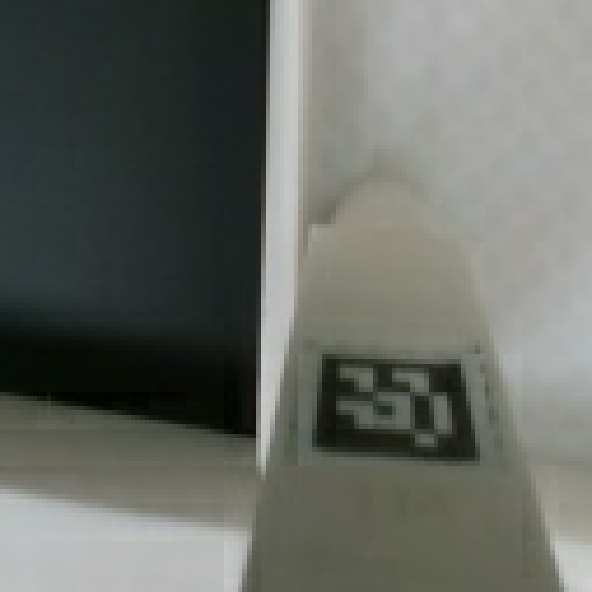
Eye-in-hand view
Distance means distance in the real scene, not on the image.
The Euclidean distance from pixel [114, 589] to pixel [86, 170] measures 5.8 cm.
Depth-wise, of pixel [435, 417] and pixel [86, 170], the nearer is pixel [435, 417].
Pixel [496, 296] sits 17.5 cm from the camera.
